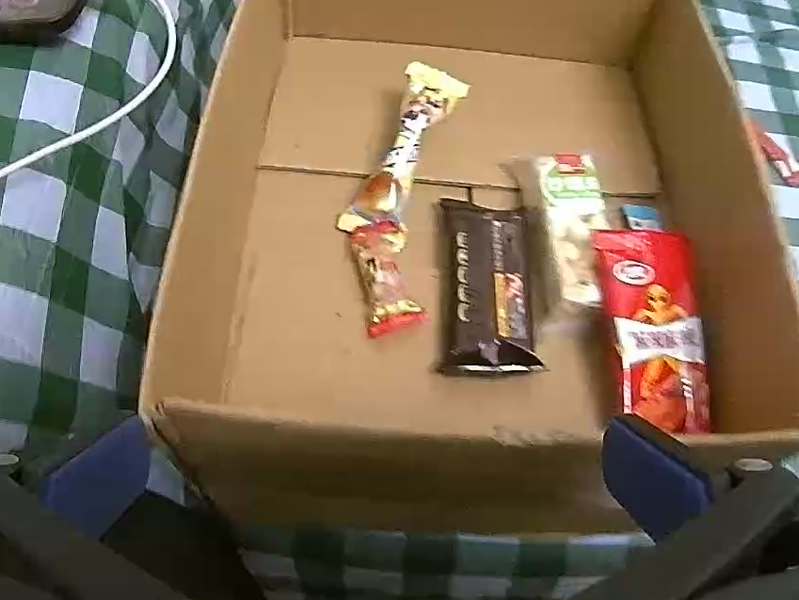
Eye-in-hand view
### Which side of the small red candy at 387,280, right or left, should a spoon go if it must sit between the small red candy at 387,280 and the red snack pack at 660,336 in the picture?
right

### If the long yellow-white stick at 410,138 and the red snack pack at 660,336 swapped places, on which side of the long yellow-white stick at 410,138 would the red snack pack at 660,336 then be in the image, right or left?
left

### If the camera panned left, would the open cardboard box at 231,148's distance from the centre of the view grow?
no

